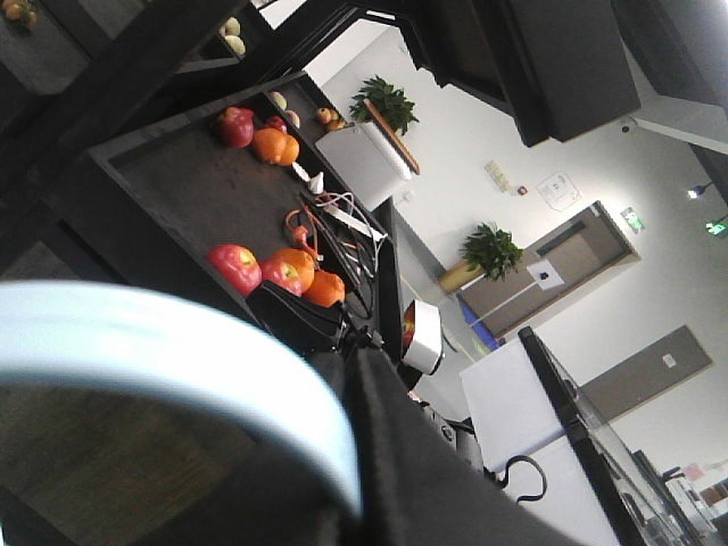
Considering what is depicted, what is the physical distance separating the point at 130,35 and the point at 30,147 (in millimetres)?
216

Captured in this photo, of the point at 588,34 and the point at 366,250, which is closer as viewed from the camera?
the point at 588,34

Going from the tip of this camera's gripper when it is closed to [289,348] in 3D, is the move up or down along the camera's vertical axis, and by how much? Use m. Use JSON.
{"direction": "down", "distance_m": 0.051}

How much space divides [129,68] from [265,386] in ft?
2.589

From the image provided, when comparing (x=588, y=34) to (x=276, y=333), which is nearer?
(x=276, y=333)

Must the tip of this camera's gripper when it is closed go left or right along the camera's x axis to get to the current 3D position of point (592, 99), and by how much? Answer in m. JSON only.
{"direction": "right", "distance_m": 0.293}

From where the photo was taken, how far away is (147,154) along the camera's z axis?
1032 mm

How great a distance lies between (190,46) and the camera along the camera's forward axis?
0.740 meters

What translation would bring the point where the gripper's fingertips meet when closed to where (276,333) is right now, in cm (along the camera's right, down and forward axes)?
(-6.1, 3.8, 35.0)

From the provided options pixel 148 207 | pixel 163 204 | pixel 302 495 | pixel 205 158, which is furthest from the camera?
pixel 205 158

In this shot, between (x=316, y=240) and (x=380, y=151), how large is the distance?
1.033 meters

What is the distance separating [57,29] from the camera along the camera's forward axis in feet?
3.510

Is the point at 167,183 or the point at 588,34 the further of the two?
the point at 167,183

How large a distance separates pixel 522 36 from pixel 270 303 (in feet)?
1.485

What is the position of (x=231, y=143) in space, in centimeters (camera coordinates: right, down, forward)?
(-30.0, -27.8, 143.5)

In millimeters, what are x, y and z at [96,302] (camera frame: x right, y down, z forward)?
(-29, 6, 64)

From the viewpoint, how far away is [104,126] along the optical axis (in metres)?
0.789

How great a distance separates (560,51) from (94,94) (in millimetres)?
607

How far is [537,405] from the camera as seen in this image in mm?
2976

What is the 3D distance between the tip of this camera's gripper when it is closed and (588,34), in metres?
0.664

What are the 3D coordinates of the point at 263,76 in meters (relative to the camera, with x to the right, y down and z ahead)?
(-0.283, -0.581, 1.858)

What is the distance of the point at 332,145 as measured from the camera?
2.354m

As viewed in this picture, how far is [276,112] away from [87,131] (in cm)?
119.1

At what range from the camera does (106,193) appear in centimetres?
77.4

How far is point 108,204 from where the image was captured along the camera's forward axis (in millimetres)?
779

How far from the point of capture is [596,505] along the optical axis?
2274 mm

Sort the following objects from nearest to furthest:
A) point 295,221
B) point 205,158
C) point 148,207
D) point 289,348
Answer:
1. point 289,348
2. point 148,207
3. point 205,158
4. point 295,221
